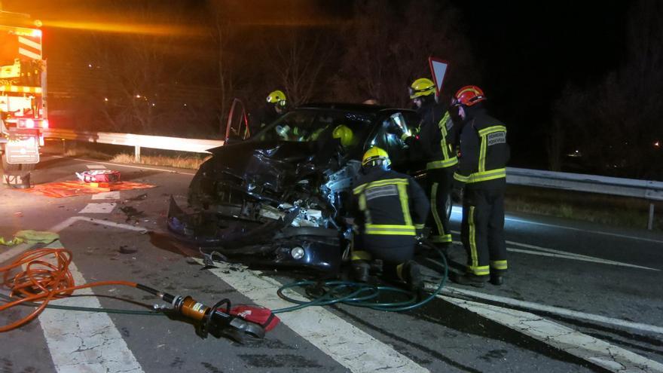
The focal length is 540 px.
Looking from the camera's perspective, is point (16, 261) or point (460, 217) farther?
point (460, 217)

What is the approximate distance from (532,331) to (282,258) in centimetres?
218

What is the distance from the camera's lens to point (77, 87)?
88.9 feet

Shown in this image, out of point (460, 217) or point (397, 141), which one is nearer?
point (397, 141)

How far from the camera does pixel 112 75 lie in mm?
23047

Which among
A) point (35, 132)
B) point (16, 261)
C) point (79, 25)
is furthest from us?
point (79, 25)

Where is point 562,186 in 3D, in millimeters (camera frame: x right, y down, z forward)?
(4286, 0, 10008)

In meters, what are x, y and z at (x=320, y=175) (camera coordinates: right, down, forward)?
(-0.11, -0.11, 5.29)

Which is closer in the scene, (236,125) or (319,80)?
(236,125)

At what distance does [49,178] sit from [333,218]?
7670mm

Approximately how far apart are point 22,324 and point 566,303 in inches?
170

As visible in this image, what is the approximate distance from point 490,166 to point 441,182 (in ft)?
4.04

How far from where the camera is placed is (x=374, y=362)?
348cm

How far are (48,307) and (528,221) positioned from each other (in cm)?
681

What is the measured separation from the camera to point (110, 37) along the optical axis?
2242cm

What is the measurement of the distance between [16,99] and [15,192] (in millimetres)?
2026

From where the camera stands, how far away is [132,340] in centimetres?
367

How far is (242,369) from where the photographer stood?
333cm

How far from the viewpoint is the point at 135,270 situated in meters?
5.18

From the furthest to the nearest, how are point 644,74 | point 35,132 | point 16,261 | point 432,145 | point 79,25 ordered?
point 79,25 > point 644,74 > point 35,132 > point 432,145 > point 16,261

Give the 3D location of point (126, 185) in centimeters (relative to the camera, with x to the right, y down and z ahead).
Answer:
(-375, -1, 986)

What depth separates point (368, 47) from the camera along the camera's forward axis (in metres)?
16.7

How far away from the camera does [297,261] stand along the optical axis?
4.86 meters
